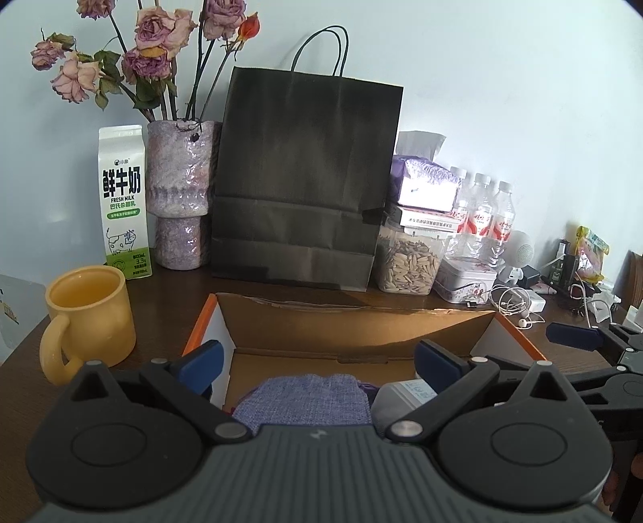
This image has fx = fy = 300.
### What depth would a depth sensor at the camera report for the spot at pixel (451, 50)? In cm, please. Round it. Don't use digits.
forty-three centimetres

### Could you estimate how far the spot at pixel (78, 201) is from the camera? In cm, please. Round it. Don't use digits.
forty-nine centimetres

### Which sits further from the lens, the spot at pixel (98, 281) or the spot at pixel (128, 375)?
the spot at pixel (98, 281)

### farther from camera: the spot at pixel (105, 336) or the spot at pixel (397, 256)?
the spot at pixel (397, 256)

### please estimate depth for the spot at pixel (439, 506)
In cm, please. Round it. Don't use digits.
four centimetres

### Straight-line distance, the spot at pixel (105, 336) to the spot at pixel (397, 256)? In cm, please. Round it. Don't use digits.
forty-one centimetres

